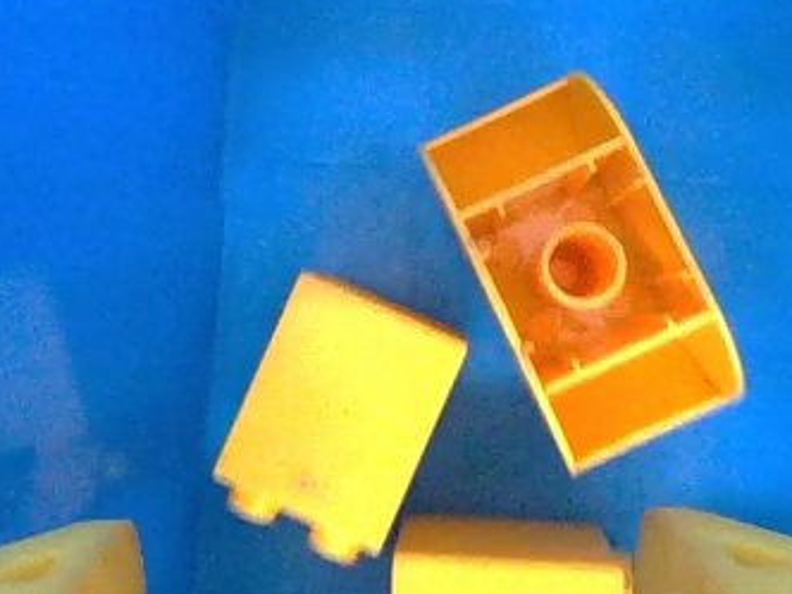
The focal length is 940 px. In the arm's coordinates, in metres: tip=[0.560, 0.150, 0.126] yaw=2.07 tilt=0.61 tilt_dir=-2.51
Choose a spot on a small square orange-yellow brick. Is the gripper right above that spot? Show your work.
Small square orange-yellow brick: at (337, 421)
Going straight down, the gripper lands at: (425, 481)
Offset right in the image: about -0.015 m
Offset up in the image: about 0.010 m
Image right, in the arm's axes = (cos(yaw), sin(yaw)) = (cos(2.07), sin(2.07)) = (-0.479, 0.878)
Image up, in the arm's axes = (-sin(yaw), cos(yaw)) = (-0.878, -0.479)
Move = offset right * image right + offset up * image up = -0.015 * (-0.479, 0.878) + 0.010 * (-0.878, -0.479) = (-0.002, -0.018) m
Target = tip + move = (0.560, 0.150) + (-0.002, -0.018) = (0.558, 0.132) m
Length of the move = sqrt((-0.002)^2 + (-0.018)^2) = 0.018 m
Lined up (within 0.02 m)? 0.018 < 0.02, so yes
